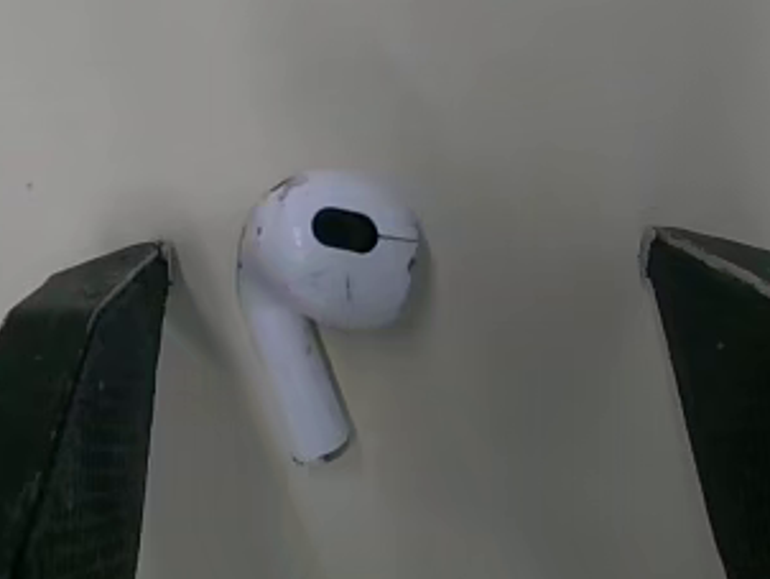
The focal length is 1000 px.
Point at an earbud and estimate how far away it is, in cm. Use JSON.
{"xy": [332, 243], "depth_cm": 10.3}
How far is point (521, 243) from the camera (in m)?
0.11
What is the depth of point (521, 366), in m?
0.11
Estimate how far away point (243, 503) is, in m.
0.11
